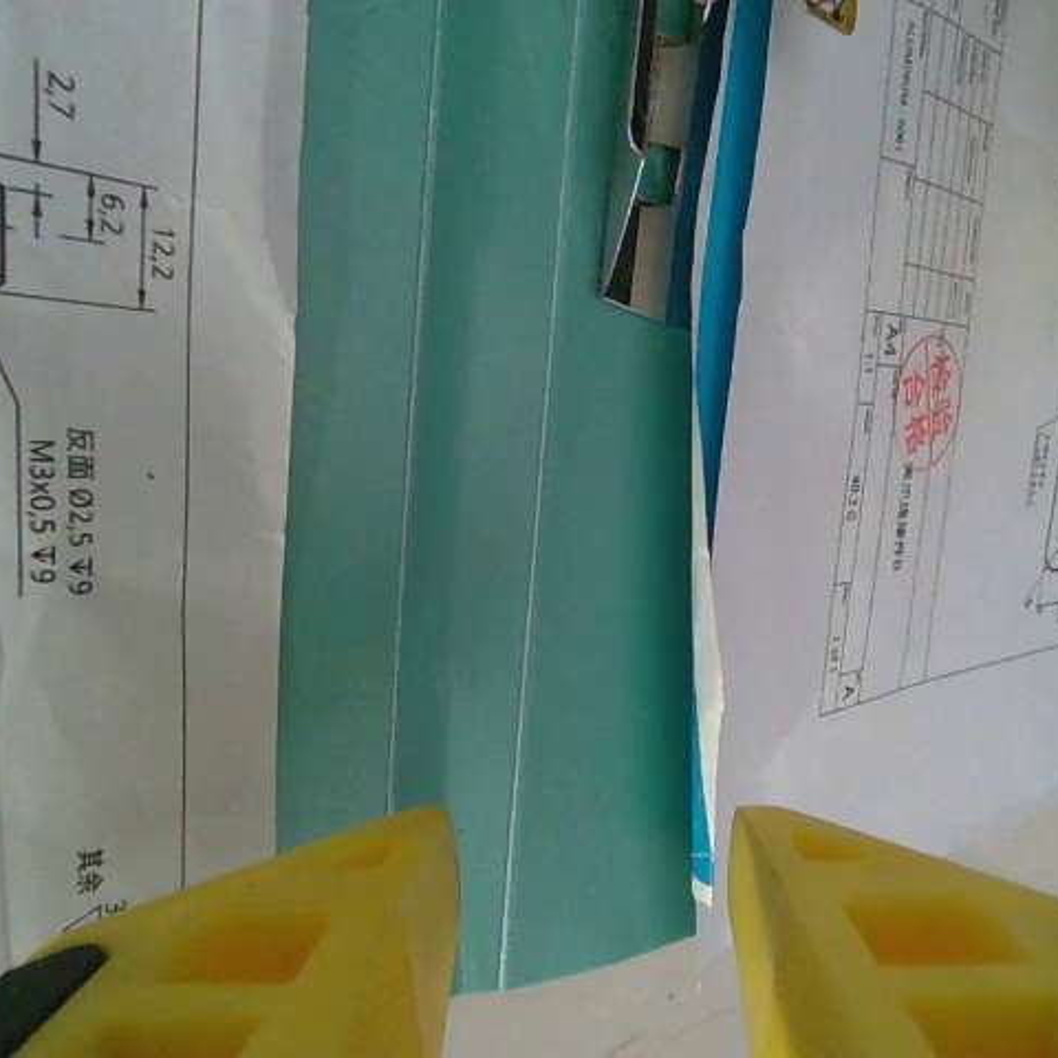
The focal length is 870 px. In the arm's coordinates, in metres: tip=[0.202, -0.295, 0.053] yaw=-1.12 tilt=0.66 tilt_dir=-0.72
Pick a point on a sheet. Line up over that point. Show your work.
Sheet: at (84, 164)
Where the gripper would land: (445, 734)
Offset right in the image: about -0.037 m
Offset up in the image: about 0.072 m
Image right, in the arm's axes = (cos(yaw), sin(yaw)) = (cos(-1.12), sin(-1.12)) = (0.436, -0.900)
Image up, in the arm's axes = (-sin(yaw), cos(yaw)) = (0.900, 0.436)
Move = offset right * image right + offset up * image up = -0.037 * (0.436, -0.900) + 0.072 * (0.900, 0.436) = (0.049, 0.065) m
Target = tip + move = (0.202, -0.295) + (0.049, 0.065) = (0.251, -0.230) m
Distance to move = sqrt(0.049^2 + 0.065^2) = 0.081 m
Lined up to begin with (within 0.02 m)? 0.081 >= 0.02, so no
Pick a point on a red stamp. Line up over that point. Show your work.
Red stamp: at (926, 380)
Where the gripper would land: (445, 734)
Offset right in the image: about 0.102 m
Offset up in the image: about 0.045 m
Image right, in the arm's axes = (cos(yaw), sin(yaw)) = (cos(-1.12), sin(-1.12)) = (0.436, -0.900)
Image up, in the arm's axes = (-sin(yaw), cos(yaw)) = (0.900, 0.436)
Move = offset right * image right + offset up * image up = 0.102 * (0.436, -0.900) + 0.045 * (0.900, 0.436) = (0.085, -0.072) m
Target = tip + move = (0.202, -0.295) + (0.085, -0.072) = (0.287, -0.367) m
Distance to move = sqrt(0.085^2 + (-0.072)^2) = 0.111 m
Lined up to begin with (within 0.02 m)? 0.111 >= 0.02, so no
